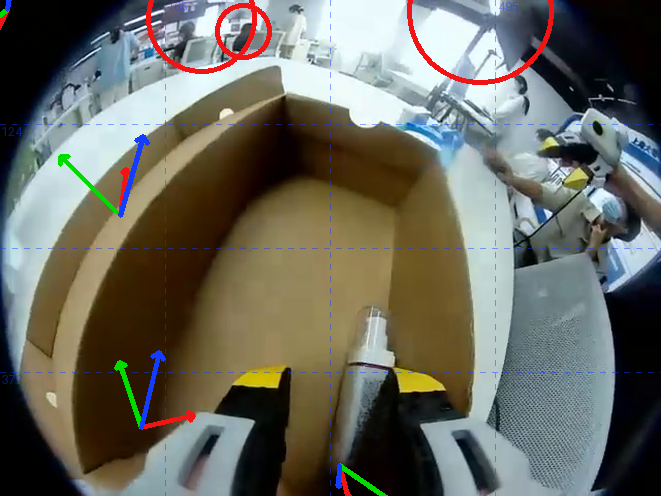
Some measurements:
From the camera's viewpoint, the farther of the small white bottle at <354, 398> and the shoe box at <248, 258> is the shoe box.
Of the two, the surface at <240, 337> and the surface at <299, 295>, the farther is the surface at <299, 295>.
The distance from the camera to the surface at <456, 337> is 9.1 cm.
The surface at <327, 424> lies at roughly 11.9 cm from the camera.
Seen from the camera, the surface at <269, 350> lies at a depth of 13.3 cm.
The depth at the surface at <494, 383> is 17.4 cm.
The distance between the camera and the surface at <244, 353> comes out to 12.7 cm.
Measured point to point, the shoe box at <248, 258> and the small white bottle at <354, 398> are 12.4 cm apart.
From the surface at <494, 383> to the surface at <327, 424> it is 19.1 cm.
